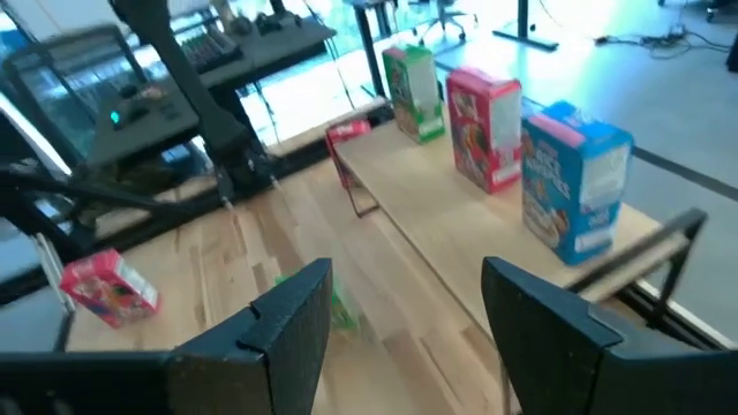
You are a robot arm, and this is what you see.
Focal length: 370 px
<question>To pick up the blue cereal box located at x=578, y=148, how wide is it across, in centimeters? Answer in JSON.</question>
<answer>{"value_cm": 8}</answer>
<question>What would the green box located at x=408, y=59 measure tip to tip, in centimeters? Answer in JSON.</question>
<answer>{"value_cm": 13}</answer>
<question>Can you see whether the green box located at x=408, y=59 or the blue cereal box located at x=578, y=148 is farther from the camera? Answer in JSON.</question>
<answer>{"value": "green box"}</answer>
<question>Find the depth of the red box located at x=486, y=98. Report lengths in centimeters. Answer in JSON.</question>
<answer>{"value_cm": 35}</answer>
